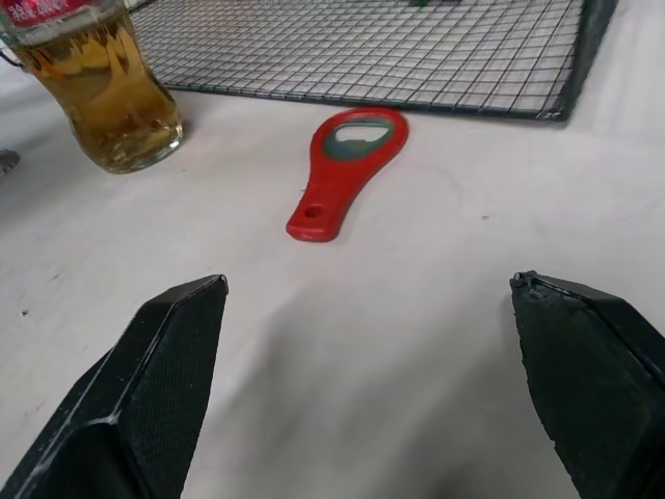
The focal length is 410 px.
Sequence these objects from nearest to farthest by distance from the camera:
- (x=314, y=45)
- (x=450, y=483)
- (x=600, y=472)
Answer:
1. (x=600, y=472)
2. (x=450, y=483)
3. (x=314, y=45)

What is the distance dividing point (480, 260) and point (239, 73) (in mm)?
229

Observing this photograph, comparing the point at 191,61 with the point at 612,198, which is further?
the point at 191,61

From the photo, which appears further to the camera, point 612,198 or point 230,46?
point 230,46

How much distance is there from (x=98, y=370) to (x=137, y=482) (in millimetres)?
18

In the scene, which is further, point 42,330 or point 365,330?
point 42,330

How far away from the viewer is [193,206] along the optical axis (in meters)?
0.199

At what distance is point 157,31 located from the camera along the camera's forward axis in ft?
1.309

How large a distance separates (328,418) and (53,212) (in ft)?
0.672

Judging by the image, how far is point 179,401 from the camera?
7.2 cm

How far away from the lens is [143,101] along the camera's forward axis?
21.7 centimetres

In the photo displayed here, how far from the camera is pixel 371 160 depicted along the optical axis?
0.591 feet

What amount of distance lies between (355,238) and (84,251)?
0.436 feet

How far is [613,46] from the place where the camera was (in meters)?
0.207

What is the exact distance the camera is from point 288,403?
118mm

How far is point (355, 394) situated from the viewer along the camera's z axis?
0.116 metres

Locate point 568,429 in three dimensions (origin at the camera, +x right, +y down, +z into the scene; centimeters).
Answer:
(4.4, 3.3, 7.4)

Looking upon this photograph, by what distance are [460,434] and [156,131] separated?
0.684ft

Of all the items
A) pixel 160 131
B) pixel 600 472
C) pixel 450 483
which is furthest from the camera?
pixel 160 131

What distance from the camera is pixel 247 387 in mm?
125

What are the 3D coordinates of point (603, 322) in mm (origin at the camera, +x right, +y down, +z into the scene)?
(46, 12, 68)

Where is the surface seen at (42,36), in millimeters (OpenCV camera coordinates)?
(-128, -95, 182)

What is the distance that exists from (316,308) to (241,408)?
3.9cm
